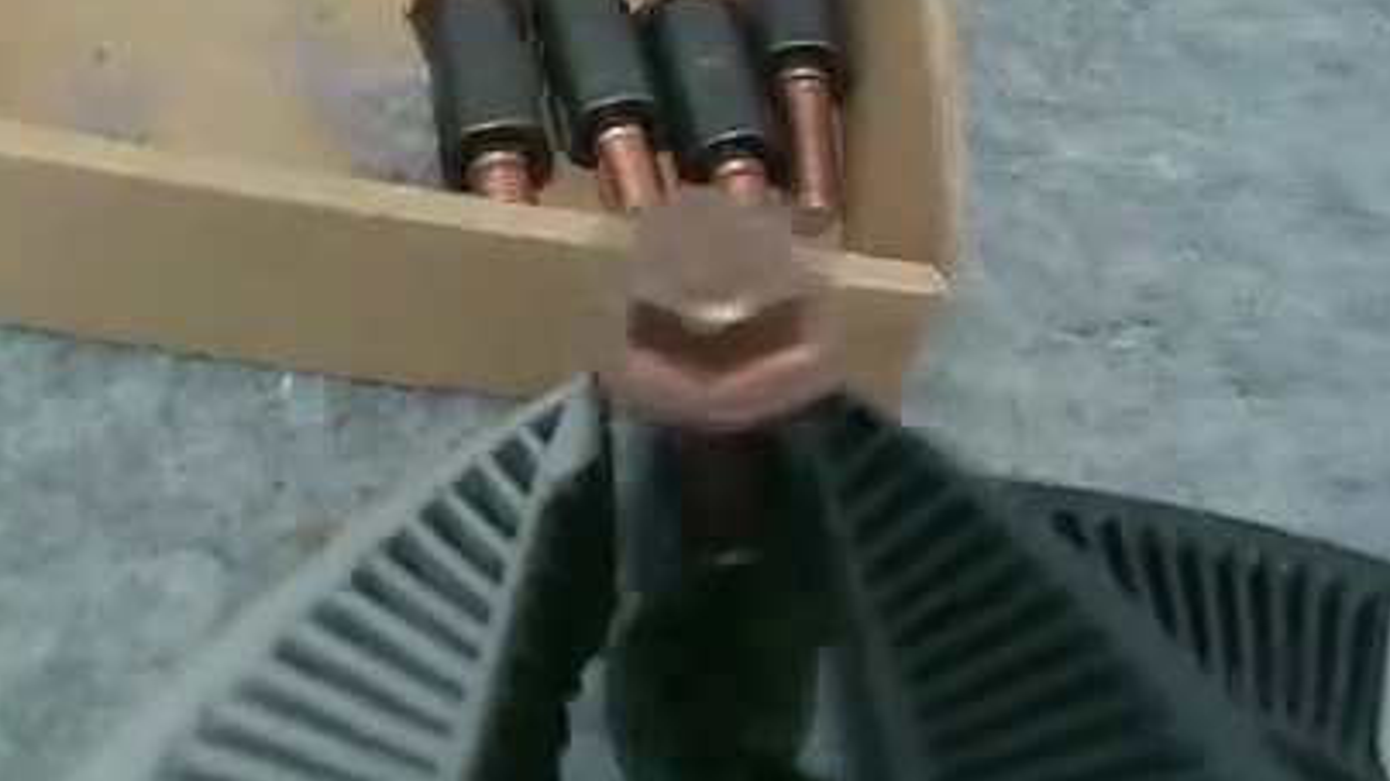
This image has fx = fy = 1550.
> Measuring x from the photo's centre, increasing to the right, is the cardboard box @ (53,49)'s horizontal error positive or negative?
Negative.
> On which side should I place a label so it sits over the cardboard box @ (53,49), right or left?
Left.
